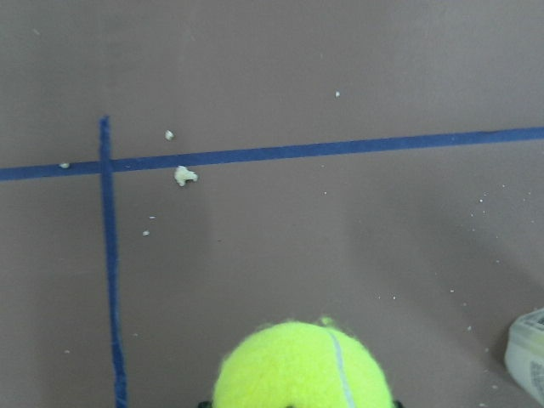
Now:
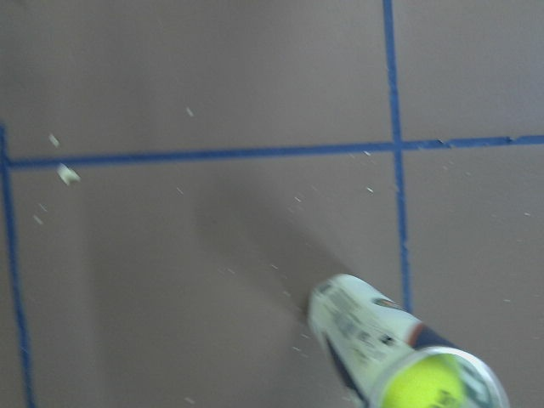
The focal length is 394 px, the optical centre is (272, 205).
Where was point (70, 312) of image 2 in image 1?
[184, 356]
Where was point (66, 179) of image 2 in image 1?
[181, 179]
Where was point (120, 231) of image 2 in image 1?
[248, 247]
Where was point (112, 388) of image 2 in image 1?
out of view
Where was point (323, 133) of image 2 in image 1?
[510, 113]
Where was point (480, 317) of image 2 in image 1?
out of view
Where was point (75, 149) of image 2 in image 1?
[192, 142]
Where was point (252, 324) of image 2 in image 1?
[426, 373]
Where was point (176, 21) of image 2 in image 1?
out of view
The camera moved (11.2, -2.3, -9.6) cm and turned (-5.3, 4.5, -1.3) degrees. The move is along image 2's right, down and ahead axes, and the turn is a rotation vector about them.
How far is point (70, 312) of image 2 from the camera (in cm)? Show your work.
Match in image 1: (184, 356)
Lens distortion: small
With the camera's turn undone = (184, 356) rotated by (5.3, -4.5, 1.3) degrees = (151, 316)
Parallax in x = 151 - 70 = 81 px
Pixels from centre = 151 - 272 = -121 px
Depth = (focal length * move right - pixels from centre * move ahead) / parallax = (394 * 11.2 - (-121) * (-9.6)) / 81 = (4412.8 - 1161.6) / 81 = 3251.2 / 81 = 40.1 cm
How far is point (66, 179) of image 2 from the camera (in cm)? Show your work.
Match in image 1: (181, 179)
Lens distortion: small
With the camera's turn undone = (181, 179) rotated by (5.3, -4.5, 1.3) degrees = (148, 139)
Parallax in x = 148 - 66 = 82 px
Pixels from centre = 148 - 272 = -124 px
Depth = (focal length * move right - pixels from centre * move ahead) / parallax = (394 * 11.2 - (-124) * (-9.6)) / 82 = (4412.8 - 1190.4) / 82 = 3222.4 / 82 = 39.3 cm
